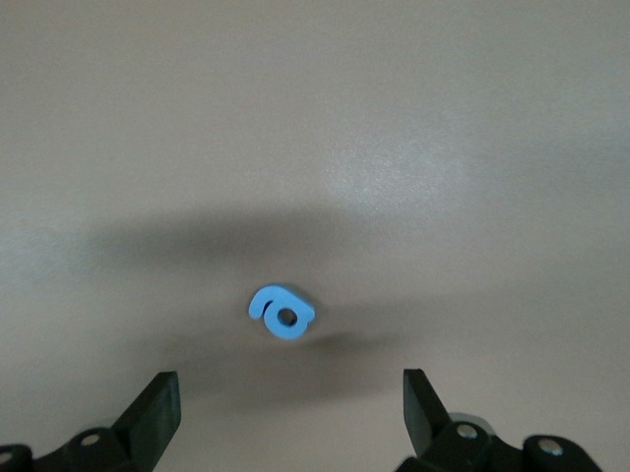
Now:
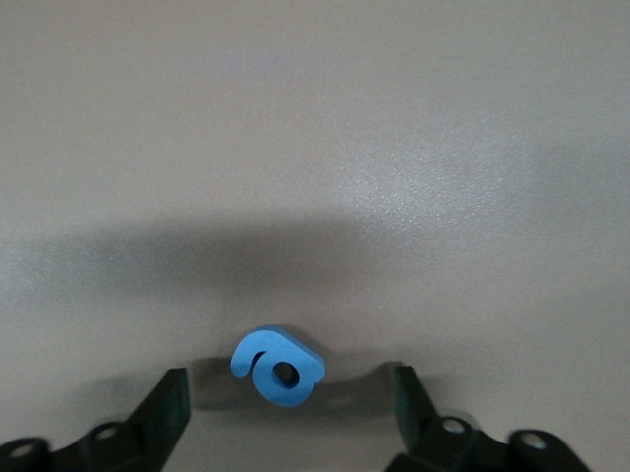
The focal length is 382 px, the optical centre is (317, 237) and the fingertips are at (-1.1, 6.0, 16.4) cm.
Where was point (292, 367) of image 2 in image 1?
[292, 311]
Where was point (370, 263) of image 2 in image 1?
[348, 238]
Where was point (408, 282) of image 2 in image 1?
[375, 252]
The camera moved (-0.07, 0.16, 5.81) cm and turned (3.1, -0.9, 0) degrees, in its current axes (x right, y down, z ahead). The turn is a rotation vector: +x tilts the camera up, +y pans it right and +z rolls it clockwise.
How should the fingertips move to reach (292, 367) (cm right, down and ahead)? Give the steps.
Same point in image 1: (292, 311)
Lens distortion: small
Without the rotation = (292, 311) rotated by (-3.1, 0.9, 0) degrees = (298, 333)
Disparity in y = 333 − 367 = -34 px
Pixels from centre = 333 − 237 = 96 px
Depth = (focal length × move down − pixels from centre × move ahead) / disparity = (382 × 0.16 − 96 × 5.81) / (-34) = (61.12 − 557.76) / (-34) = -496.64 / (-34) = 14.6 cm
Right of the camera = (x − centre x) × depth / focal length = (292 − 317) × 14.6 / 382 = -1.0 cm
Down from the camera = (y − centre y) × depth / focal length = (367 − 237) × 14.6 / 382 = 5.0 cm
From the fingertips = (right, down, depth) − fingertips = (-1.0, 5.0, 14.6) − (-1.1, 6.0, 16.4) = (0.1, -1.0, -1.8) cm
If I closed now, would that point be between the fingertips? maybe
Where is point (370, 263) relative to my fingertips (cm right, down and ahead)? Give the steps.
Same point in image 1: (348, 238)
Lens distortion: small
Without the rotation = (348, 238) rotated by (-3.1, 0.9, 0) degrees = (354, 259)
Disparity in x = 354 − 370 = -16 px
Pixels from centre = 354 − 317 = 37 px
Depth = (focal length × move right − pixels from centre × move ahead) / disparity = (382 × (-0.07) − 37 × 5.81) / (-16) = (-26.74 − 214.97) / (-16) = -241.71 / (-16) = 15.1 cm
Right of the camera = (x − centre x) × depth / focal length = (370 − 317) × 15.1 / 382 = 2.1 cm
Down from the camera = (y − centre y) × depth / focal length = (263 − 237) × 15.1 / 382 = 1.0 cm
From the fingertips = (right, down, depth) − fingertips = (2.1, 1.0, 15.1) − (-1.1, 6.0, 16.4) = (3.2, -5.0, -1.3) cm
If I closed now, would that point be between the fingertips? no
